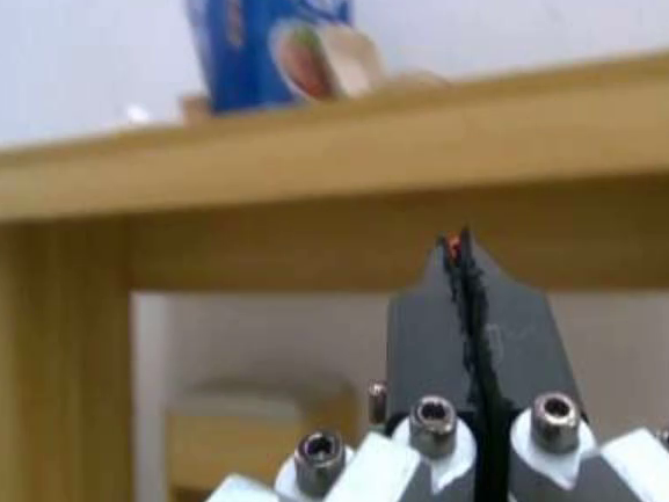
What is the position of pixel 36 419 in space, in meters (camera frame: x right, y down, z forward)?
(-0.643, 0.278, 1.312)

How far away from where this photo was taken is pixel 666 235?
921 millimetres

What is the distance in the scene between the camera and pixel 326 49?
3.402 feet

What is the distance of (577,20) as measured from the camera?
109.4cm

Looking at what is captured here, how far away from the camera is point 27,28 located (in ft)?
6.246

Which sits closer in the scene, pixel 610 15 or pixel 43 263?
pixel 610 15

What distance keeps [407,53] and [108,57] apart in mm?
929

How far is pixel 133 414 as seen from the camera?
1.535 m

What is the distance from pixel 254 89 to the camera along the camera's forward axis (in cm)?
101.0

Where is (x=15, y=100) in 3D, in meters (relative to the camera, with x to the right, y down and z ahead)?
(-0.991, -0.353, 1.929)

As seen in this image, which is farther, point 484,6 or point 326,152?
point 484,6

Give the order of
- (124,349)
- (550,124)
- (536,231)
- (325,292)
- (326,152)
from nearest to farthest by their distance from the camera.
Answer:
(550,124), (326,152), (536,231), (325,292), (124,349)

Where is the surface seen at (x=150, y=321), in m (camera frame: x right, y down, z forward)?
(-0.508, 0.151, 1.657)

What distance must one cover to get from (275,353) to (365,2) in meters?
0.674

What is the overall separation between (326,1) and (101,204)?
0.508 metres

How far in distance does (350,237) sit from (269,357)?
0.374 m

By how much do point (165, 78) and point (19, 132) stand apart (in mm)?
595

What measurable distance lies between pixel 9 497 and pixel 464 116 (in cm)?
112.4

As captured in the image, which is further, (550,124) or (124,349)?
(124,349)

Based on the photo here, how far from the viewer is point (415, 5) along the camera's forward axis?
4.208 feet

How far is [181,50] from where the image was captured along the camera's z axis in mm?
1602

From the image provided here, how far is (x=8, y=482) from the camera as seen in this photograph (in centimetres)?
125.0

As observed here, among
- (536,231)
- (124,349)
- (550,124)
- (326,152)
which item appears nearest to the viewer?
(550,124)
